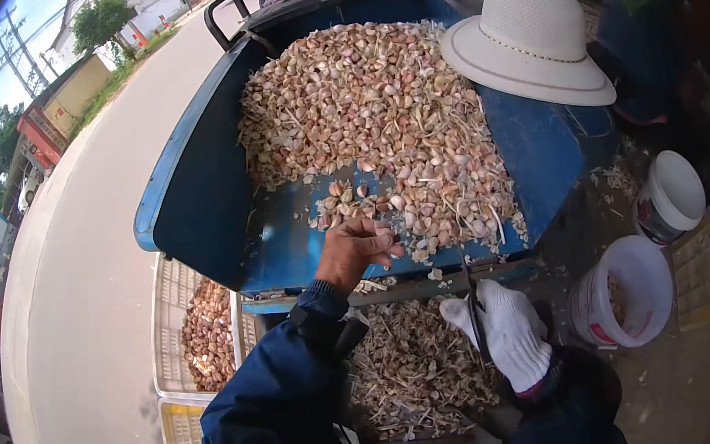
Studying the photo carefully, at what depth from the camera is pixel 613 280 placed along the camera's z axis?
57.7cm

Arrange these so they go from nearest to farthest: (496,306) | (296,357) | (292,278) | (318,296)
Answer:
(496,306) < (296,357) < (318,296) < (292,278)

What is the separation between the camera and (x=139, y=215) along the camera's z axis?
41.2 cm

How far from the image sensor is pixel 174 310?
0.779 meters

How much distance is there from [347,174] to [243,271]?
0.329m

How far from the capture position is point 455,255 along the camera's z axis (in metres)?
0.472

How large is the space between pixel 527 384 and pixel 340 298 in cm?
25.0

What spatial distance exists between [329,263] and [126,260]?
1.553 metres

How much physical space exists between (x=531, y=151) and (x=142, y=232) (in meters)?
0.678

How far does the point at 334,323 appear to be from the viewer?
0.341m

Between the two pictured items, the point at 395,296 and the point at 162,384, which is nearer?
the point at 395,296

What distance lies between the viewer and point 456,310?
256 mm

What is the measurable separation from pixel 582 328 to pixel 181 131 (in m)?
1.132

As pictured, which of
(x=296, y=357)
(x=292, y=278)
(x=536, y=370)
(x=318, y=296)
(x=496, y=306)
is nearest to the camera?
(x=536, y=370)

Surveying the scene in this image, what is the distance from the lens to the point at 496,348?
0.747 ft

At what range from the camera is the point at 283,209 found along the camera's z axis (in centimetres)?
64.0

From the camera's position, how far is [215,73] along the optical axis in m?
0.657

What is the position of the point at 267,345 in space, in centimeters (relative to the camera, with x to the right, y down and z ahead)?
(-11.0, 15.3, 30.8)

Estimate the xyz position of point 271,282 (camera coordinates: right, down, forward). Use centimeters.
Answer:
(-17.6, 12.5, 55.2)

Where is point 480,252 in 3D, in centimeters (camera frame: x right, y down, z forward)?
(22.3, 5.3, 45.3)

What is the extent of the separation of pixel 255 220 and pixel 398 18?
3.921 ft

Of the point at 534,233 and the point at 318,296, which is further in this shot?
the point at 534,233
